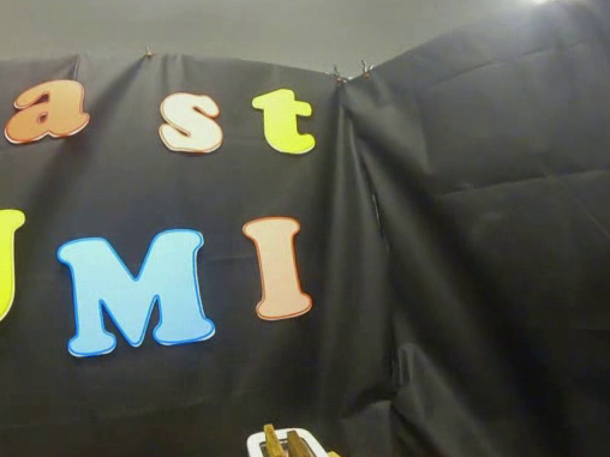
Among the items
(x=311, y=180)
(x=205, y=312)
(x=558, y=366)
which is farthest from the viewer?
(x=311, y=180)

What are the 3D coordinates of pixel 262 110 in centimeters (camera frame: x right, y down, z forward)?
(-12.3, -43.5, 118.9)

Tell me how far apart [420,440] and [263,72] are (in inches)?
55.20

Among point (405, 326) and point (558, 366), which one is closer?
point (558, 366)

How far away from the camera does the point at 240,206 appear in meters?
1.06

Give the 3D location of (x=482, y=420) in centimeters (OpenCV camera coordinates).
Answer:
(50.0, 54.5, 84.0)

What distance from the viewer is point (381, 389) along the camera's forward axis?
1072mm

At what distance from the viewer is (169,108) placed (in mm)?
1036

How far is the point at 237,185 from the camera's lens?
1.08 metres

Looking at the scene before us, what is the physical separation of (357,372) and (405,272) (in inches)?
14.73

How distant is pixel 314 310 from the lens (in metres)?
1.10

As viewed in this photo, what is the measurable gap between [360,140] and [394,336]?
0.76 m

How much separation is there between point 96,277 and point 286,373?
588 mm

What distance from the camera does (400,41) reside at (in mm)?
1440

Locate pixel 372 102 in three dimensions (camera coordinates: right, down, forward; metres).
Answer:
(0.250, -0.526, 1.323)

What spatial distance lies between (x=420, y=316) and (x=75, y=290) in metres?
0.95

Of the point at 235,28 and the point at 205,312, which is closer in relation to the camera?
the point at 205,312

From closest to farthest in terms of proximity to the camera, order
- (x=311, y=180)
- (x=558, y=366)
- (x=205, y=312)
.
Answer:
(x=558, y=366), (x=205, y=312), (x=311, y=180)

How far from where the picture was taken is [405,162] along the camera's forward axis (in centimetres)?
118.7

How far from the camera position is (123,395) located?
765mm

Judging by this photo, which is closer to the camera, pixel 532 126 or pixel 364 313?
pixel 532 126

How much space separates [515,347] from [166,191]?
3.277ft

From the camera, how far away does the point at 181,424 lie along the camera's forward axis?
0.81 metres
